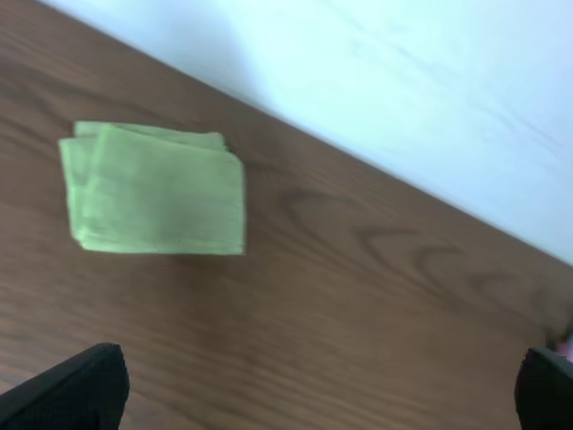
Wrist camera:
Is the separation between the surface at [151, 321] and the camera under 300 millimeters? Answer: No.
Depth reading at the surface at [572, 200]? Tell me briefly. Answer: The surface at [572, 200] appears at a camera distance of 602 millimeters.
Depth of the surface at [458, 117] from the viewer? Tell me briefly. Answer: The camera is separated from the surface at [458, 117] by 514 millimeters.
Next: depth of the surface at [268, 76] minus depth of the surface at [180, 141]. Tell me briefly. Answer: The front-to-back separation from the surface at [180, 141] back to the surface at [268, 76] is 85 millimeters.
